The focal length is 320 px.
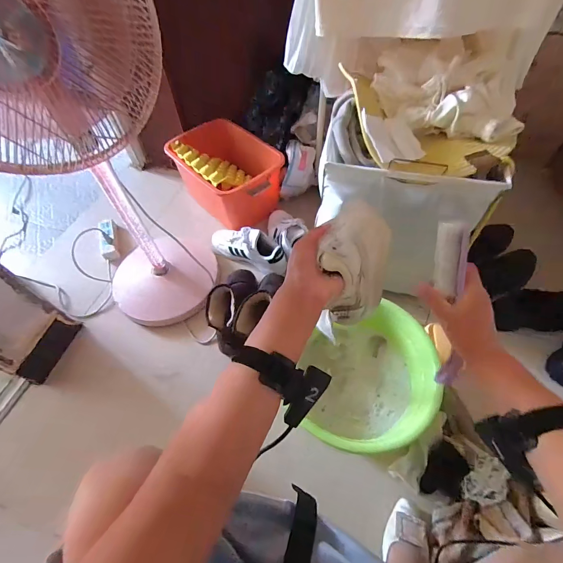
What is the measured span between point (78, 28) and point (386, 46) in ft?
2.053

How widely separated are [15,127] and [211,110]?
1.076 metres

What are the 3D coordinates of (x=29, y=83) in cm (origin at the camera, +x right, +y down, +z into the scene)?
(-32.6, -25.6, 40.8)

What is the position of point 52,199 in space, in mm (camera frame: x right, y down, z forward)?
(-914, -327, 1257)

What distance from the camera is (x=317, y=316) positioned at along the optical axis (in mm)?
387

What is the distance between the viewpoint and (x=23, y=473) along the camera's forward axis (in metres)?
0.837

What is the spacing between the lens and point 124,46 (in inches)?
17.42

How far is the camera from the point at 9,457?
808 millimetres

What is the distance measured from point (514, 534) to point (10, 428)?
116.6 cm

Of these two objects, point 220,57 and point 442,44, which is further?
point 220,57

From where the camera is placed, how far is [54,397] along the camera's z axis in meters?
0.870

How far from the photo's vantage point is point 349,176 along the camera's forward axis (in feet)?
2.195

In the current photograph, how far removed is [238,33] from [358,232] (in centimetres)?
123.8

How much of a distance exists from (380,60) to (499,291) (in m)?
0.698

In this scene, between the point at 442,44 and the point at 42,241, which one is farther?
the point at 42,241

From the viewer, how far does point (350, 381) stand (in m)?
0.773

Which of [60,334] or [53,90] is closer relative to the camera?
[53,90]

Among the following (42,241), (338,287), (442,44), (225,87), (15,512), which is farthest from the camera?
(225,87)

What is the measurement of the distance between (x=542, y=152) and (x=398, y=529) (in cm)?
148.6

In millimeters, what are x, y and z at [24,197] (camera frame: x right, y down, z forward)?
(-1038, -339, 1275)

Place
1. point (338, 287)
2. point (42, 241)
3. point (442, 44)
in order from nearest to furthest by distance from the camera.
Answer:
point (338, 287)
point (442, 44)
point (42, 241)

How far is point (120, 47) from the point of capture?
0.440 m

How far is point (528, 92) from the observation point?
127.4 cm
